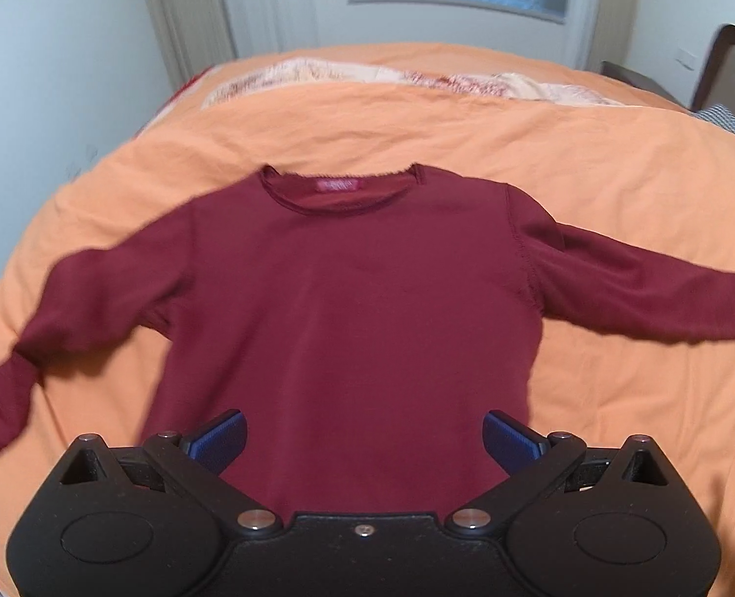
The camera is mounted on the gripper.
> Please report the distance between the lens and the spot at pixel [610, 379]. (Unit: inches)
11.4 inches
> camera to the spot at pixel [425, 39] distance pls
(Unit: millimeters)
1968 millimeters
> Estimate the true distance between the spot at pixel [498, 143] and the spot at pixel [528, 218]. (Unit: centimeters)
20.0 centimeters
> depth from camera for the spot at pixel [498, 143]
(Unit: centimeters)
49.1 centimeters
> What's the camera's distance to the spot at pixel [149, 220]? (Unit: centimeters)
41.5 centimeters
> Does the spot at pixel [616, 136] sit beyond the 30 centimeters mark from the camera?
yep
